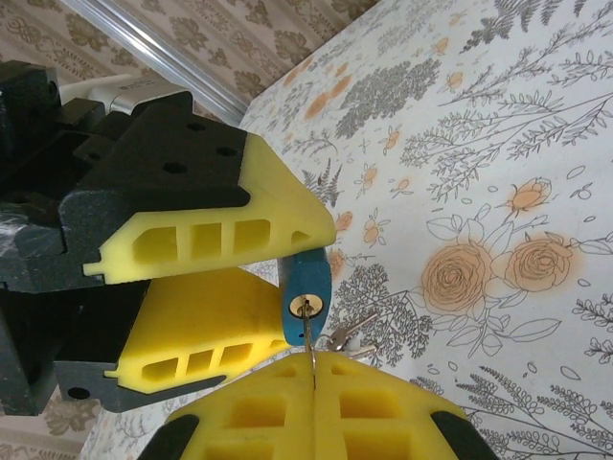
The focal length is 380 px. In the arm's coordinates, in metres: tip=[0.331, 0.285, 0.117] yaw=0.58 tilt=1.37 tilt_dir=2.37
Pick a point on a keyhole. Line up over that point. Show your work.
Keyhole: at (304, 307)
Going straight down, the gripper lands at: (510, 457)
Error right in the picture ≈ -0.006 m
Error up in the picture ≈ 0.024 m
Picture right, in the arm's axes = (cos(yaw), sin(yaw)) = (cos(0.58), sin(0.58)) = (0.836, 0.548)
Picture up, in the arm's axes = (-sin(yaw), cos(yaw)) = (-0.548, 0.836)
Move = error right × picture right + error up × picture up = -0.006 × (0.836, 0.548) + 0.024 × (-0.548, 0.836) = (-0.018, 0.017) m
Goal = tip + move = (0.331, 0.285) + (-0.018, 0.017) = (0.313, 0.302) m
Distance to move = √((-0.018)² + 0.017²) = 0.025 m
Lined up already (within 0.02 m)? 0.025 ≥ 0.02, so no
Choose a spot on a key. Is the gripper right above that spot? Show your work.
Key: at (307, 332)
Going straight down, the gripper lands at: (510, 457)
Error right in the picture ≈ -0.010 m
Error up in the picture ≈ 0.020 m
Picture right, in the arm's axes = (cos(yaw), sin(yaw)) = (cos(0.58), sin(0.58)) = (0.836, 0.548)
Picture up, in the arm's axes = (-sin(yaw), cos(yaw)) = (-0.548, 0.836)
Move = error right × picture right + error up × picture up = -0.010 × (0.836, 0.548) + 0.020 × (-0.548, 0.836) = (-0.019, 0.011) m
Goal = tip + move = (0.331, 0.285) + (-0.019, 0.011) = (0.312, 0.296) m
Distance to move = √((-0.019)² + 0.011²) = 0.022 m
Lined up (within 0.02 m)? 0.022 ≥ 0.02, so no
